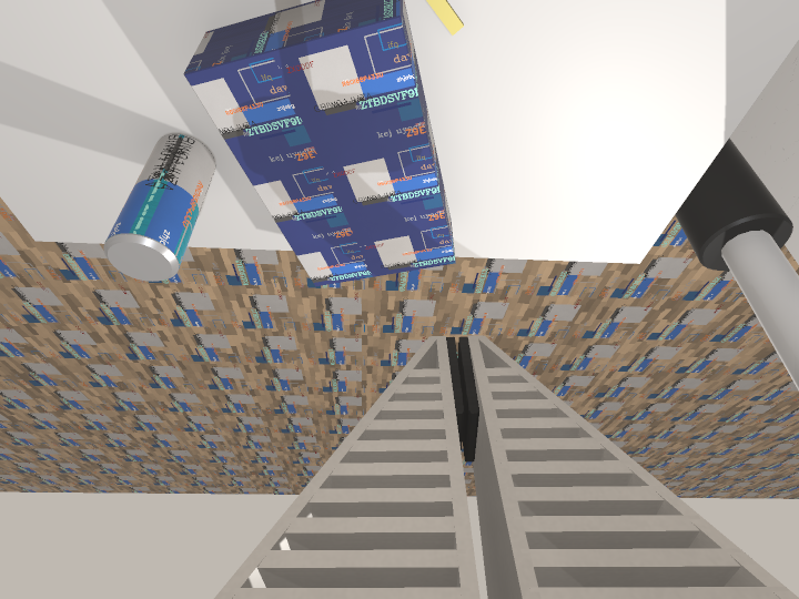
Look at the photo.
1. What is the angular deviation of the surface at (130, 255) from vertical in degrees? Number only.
90
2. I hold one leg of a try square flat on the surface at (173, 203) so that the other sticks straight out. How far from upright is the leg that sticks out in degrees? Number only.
90
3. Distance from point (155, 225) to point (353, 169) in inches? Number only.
6
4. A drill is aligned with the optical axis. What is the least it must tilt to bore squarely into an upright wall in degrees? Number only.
37
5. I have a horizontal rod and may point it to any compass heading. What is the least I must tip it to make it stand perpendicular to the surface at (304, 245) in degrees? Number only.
90
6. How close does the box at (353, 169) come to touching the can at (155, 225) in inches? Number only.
2
